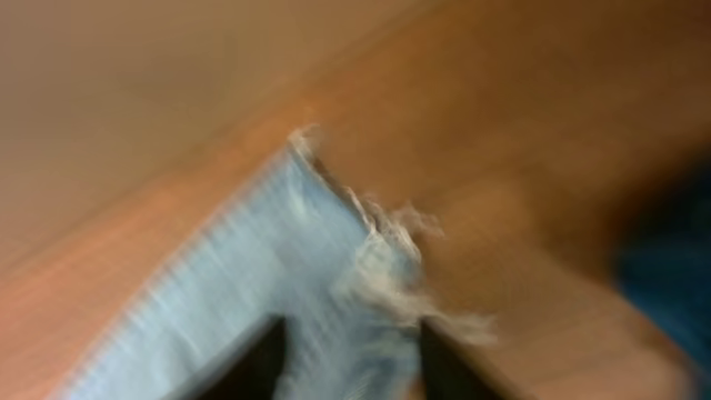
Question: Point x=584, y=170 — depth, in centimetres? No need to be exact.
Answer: 21 centimetres

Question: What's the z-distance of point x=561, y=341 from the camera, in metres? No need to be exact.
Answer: 0.20 metres

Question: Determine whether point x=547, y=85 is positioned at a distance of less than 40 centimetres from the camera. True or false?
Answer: true

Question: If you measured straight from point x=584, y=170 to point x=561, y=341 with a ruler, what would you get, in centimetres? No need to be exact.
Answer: 10 centimetres

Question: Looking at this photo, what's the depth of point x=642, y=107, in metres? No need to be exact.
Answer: 0.20 metres

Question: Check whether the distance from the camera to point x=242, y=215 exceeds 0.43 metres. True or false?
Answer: false

